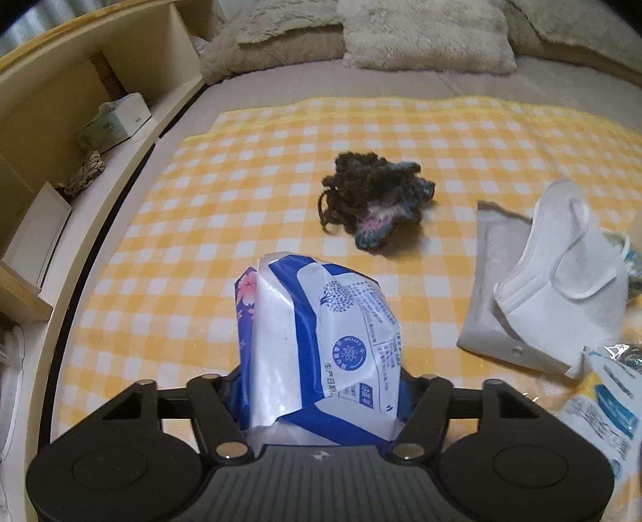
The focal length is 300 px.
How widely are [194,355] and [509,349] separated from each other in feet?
0.70

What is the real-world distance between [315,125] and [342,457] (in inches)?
15.28

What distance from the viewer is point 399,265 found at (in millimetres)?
221

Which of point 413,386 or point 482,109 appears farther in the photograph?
point 482,109

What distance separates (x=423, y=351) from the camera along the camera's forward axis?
181 millimetres

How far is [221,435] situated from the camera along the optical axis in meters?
0.07

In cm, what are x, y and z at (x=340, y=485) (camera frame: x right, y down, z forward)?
(0.4, 3.8, 5.0)

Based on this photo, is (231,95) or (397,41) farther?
(231,95)

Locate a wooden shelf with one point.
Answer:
(60, 120)

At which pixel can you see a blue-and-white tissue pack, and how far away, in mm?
(321, 337), 118 mm

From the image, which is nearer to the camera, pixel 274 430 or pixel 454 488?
pixel 454 488

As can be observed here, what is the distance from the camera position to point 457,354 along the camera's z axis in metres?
0.18

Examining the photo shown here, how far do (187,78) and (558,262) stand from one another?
33.27 inches

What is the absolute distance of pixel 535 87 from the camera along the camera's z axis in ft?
1.12

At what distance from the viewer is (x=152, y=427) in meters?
0.06

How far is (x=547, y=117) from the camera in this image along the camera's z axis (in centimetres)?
28.9

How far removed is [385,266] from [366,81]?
41.3cm

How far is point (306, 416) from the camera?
10.3 cm

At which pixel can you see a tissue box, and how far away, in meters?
[114, 122], 0.407 meters

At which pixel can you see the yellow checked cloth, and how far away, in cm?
[200,224], 27.9 cm

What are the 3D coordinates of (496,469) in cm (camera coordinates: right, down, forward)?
(3.7, 3.8, 4.7)
